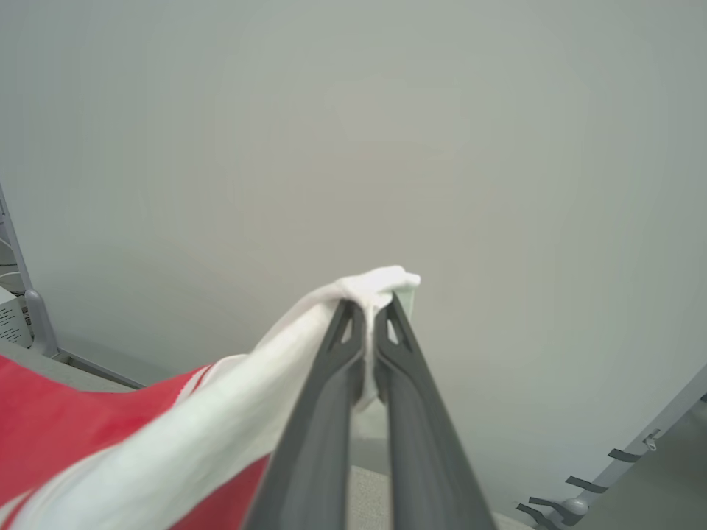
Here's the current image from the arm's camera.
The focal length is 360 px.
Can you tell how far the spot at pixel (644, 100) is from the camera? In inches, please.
About 13.3 inches from the camera.
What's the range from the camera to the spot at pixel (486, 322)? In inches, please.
Roughly 19.6 inches from the viewpoint.
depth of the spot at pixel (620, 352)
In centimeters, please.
The spot at pixel (620, 352) sits about 46.1 centimeters away.
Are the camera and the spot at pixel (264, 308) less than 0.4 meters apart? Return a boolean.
False
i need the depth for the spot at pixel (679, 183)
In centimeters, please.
I'd estimate 35.9 centimeters.
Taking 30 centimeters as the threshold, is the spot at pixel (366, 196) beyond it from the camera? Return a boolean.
True
